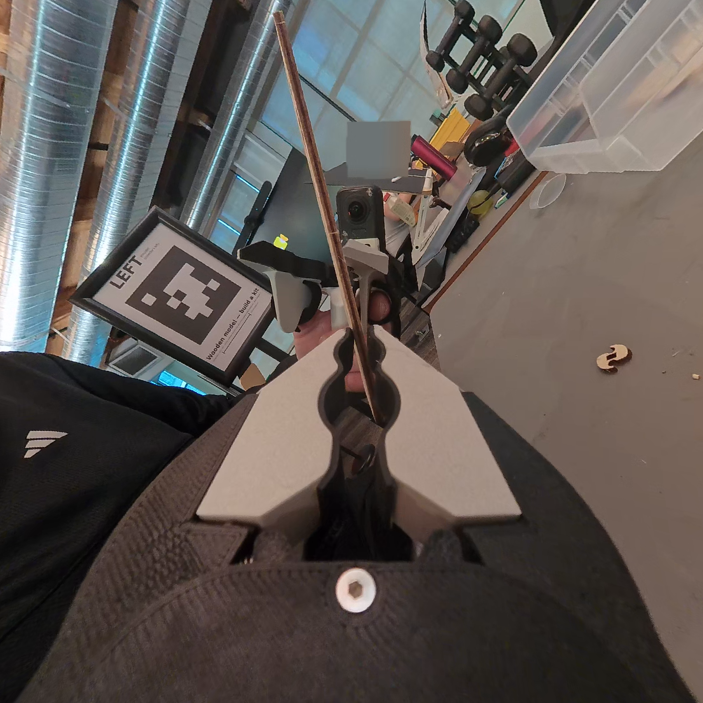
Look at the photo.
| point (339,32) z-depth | 4.09 m. |
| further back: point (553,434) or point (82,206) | Point (82,206). |
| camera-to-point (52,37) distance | 1.98 m. |
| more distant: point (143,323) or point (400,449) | Point (143,323). |
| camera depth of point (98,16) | 2.09 m. |
